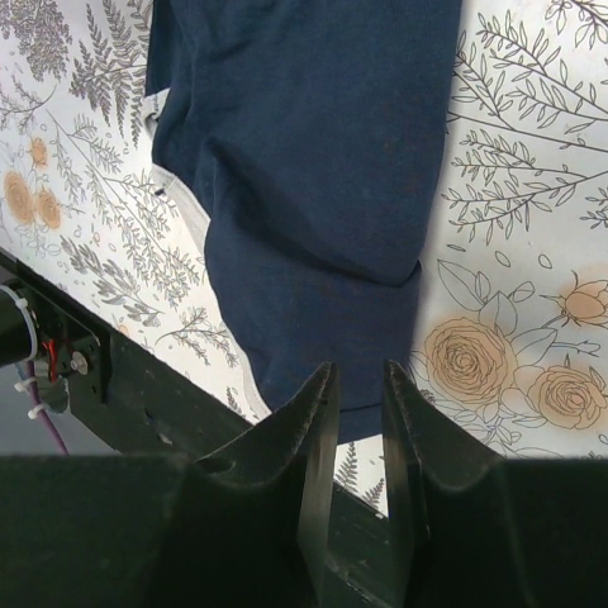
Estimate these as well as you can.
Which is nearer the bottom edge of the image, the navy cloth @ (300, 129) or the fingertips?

the fingertips

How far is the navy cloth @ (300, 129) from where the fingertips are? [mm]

101

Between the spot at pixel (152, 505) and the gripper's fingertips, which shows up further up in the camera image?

the gripper's fingertips

